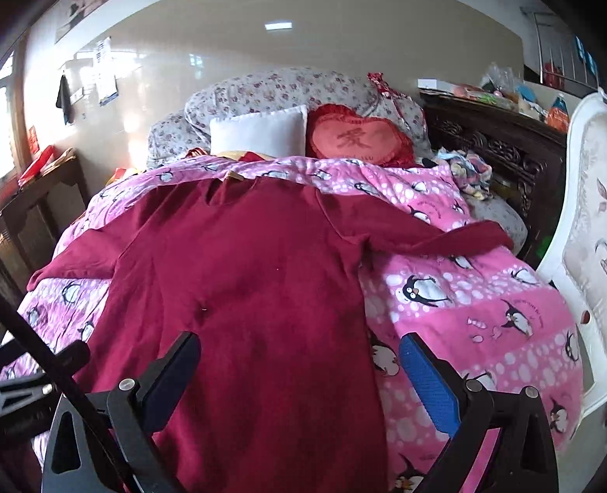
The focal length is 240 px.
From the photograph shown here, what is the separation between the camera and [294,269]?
271 millimetres

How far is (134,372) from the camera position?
17.5 centimetres

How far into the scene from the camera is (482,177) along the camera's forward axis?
22.38 inches

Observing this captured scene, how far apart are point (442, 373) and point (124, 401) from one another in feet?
0.37

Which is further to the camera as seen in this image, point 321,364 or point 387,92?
point 387,92

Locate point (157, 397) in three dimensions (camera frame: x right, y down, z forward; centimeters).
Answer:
(-5.1, 5.1, 5.9)

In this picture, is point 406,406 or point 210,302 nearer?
point 406,406

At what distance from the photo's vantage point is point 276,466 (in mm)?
119

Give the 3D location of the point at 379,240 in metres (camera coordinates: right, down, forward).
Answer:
(0.090, -0.008, 0.276)

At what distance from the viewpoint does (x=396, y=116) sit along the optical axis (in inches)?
35.45

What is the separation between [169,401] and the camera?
0.07m

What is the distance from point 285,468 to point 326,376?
0.09 m

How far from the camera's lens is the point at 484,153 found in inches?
28.91

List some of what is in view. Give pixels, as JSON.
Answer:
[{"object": "dark carved cabinet", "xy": [499, 152]}, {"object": "white upholstered chair", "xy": [589, 230]}]

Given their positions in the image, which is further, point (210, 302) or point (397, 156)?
point (397, 156)

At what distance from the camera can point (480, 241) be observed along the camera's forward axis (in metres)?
0.30

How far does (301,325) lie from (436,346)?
140 millimetres

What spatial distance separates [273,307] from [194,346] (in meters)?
0.14
